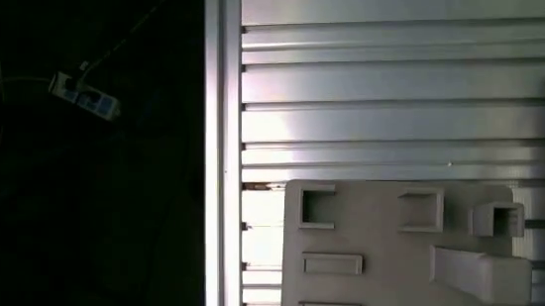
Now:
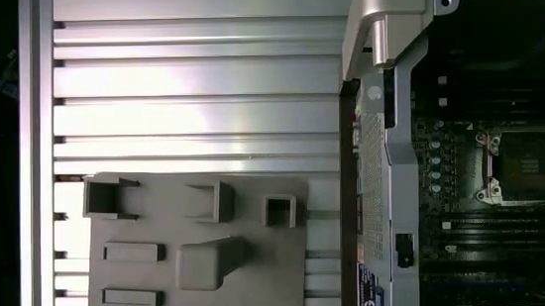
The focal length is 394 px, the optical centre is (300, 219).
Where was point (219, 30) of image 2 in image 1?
[416, 33]
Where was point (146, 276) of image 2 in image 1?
[347, 289]
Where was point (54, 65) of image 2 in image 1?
[241, 70]
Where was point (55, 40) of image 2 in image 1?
[244, 44]
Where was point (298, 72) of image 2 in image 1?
[501, 76]
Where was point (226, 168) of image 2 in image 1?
[423, 176]
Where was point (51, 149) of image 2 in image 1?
[238, 156]
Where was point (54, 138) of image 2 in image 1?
[241, 144]
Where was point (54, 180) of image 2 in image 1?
[241, 188]
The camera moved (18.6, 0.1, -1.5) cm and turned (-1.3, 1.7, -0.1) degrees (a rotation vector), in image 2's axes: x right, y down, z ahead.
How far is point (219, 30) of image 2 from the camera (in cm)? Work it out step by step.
In image 1: (416, 33)
Lens distortion: small
Corrected for the turn = (416, 33) rotated by (1.3, -1.7, 0.1) degrees = (405, 24)
Disparity in x = 405 − 219 = 186 px
Pixels from centre = 405 − 300 = 105 px
Depth = (focal length × move right − pixels from centre × move ahead) ÷ disparity = (394 × 18.6 − 105 × (-1.5)) ÷ 186 = (7328.4 − (-157.5)) ÷ 186 = 7485.9 ÷ 186 = 40.2 cm
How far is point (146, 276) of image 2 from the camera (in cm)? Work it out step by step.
In image 1: (347, 289)
Lens distortion: small
Corrected for the turn = (347, 289) rotated by (1.3, -1.7, 0.1) degrees = (335, 280)
Disparity in x = 335 − 146 = 189 px
Pixels from centre = 335 − 300 = 35 px
Depth = (focal length × move right − pixels from centre × move ahead) ÷ disparity = (394 × 18.6 − 35 × (-1.5)) ÷ 189 = (7328.4 − (-52.5)) ÷ 189 = 7380.9 ÷ 189 = 39.1 cm
